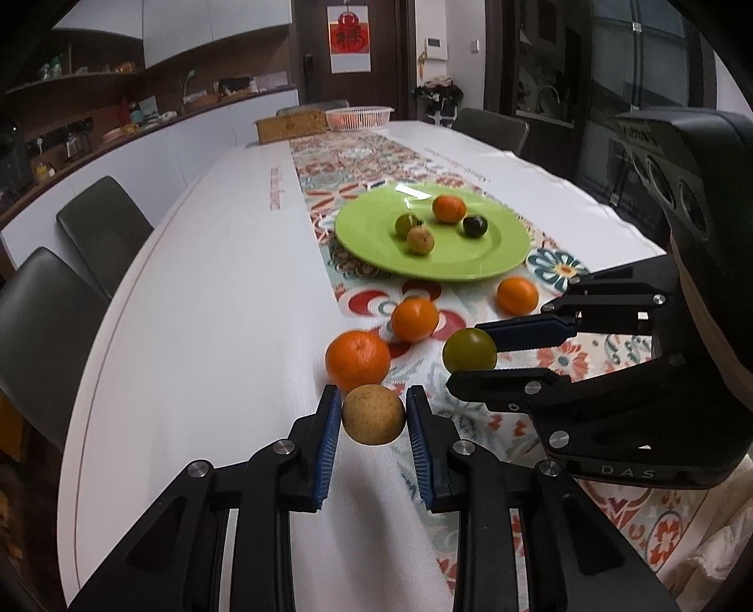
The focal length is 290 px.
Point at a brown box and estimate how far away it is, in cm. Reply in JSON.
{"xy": [291, 126], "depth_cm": 84.6}
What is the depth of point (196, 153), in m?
1.434
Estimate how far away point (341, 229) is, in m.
0.292
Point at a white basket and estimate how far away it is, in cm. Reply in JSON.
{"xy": [359, 117], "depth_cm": 87.5}
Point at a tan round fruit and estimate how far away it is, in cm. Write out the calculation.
Position in the image: (373, 414)
Opposite edges: (373, 384), (373, 446)
Size in the image = 446 − 384 = 62 px
True size ≈ 2.6 cm
Depth = focal length × true size ÷ size in the image = 290 × 2.6 ÷ 62 = 12.2 cm
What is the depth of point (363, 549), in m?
0.115
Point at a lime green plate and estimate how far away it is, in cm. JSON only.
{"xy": [377, 245], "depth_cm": 28.5}
